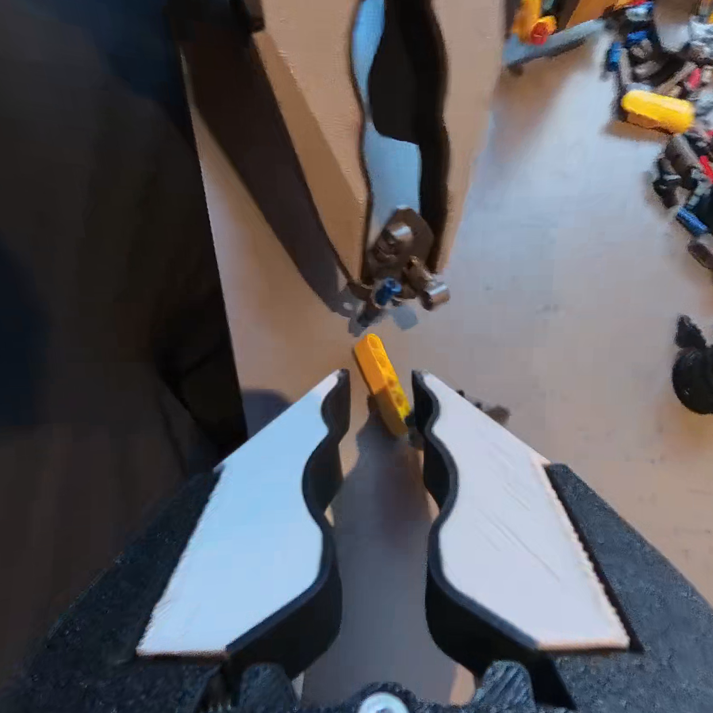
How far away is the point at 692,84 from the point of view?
251 millimetres

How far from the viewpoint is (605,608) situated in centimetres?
6.1

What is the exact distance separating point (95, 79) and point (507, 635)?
34.2cm

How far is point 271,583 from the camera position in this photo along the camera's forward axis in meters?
0.068

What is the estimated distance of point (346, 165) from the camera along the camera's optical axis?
0.444 feet

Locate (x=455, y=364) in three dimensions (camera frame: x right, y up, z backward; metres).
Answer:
(0.042, -0.006, -0.189)

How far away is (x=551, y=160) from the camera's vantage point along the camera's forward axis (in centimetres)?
22.8

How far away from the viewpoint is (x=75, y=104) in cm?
28.8

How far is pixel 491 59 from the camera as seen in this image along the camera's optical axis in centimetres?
14.5

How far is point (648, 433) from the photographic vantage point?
0.192 m

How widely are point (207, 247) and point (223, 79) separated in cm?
11.9

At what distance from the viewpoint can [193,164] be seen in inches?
12.20

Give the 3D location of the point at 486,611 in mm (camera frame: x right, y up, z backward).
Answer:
(19, -38, -61)

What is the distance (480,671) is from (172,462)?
22.3 cm

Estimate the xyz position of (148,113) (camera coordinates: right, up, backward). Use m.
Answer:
(-0.117, 0.133, -0.301)
